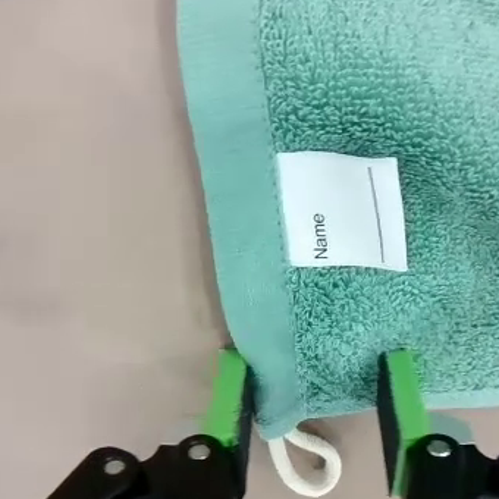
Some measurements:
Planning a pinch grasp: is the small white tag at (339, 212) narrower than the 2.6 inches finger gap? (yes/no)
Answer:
yes
